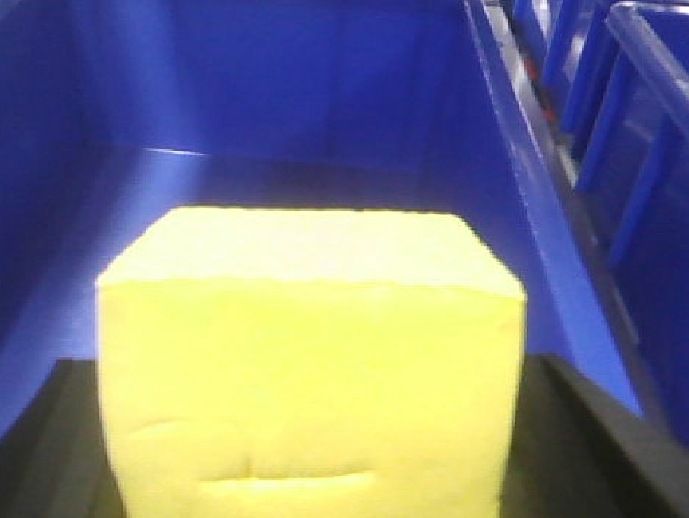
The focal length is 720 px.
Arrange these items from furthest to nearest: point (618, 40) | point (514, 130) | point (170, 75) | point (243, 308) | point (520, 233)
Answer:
point (170, 75) > point (618, 40) > point (514, 130) > point (520, 233) > point (243, 308)

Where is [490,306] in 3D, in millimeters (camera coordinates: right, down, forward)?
(16, 5, 82)

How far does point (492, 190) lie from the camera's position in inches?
16.92

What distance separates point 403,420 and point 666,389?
1.481 ft

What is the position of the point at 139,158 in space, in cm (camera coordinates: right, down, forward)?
(-18.5, -9.0, 63.8)

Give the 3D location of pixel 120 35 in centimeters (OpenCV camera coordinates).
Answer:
(-18.9, -18.8, 59.1)

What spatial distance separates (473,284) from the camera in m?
0.082

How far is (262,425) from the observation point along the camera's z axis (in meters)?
0.083

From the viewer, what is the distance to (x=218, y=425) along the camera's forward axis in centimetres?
8.3

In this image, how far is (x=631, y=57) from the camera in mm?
532

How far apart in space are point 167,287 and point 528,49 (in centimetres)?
89.4

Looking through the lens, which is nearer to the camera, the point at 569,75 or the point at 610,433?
the point at 610,433

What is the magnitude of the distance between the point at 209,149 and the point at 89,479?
59.2cm

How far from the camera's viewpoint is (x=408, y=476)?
0.285 feet

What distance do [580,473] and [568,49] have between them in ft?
2.371

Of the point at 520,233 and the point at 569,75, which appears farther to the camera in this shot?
the point at 569,75

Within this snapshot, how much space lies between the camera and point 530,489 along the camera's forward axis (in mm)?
88

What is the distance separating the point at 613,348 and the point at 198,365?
246mm

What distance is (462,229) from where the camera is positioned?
4.01 inches

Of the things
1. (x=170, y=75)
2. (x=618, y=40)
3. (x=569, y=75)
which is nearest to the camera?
(x=618, y=40)

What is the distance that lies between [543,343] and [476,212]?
0.154 metres

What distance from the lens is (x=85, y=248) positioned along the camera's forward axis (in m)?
0.542

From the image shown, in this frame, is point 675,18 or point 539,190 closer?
point 539,190
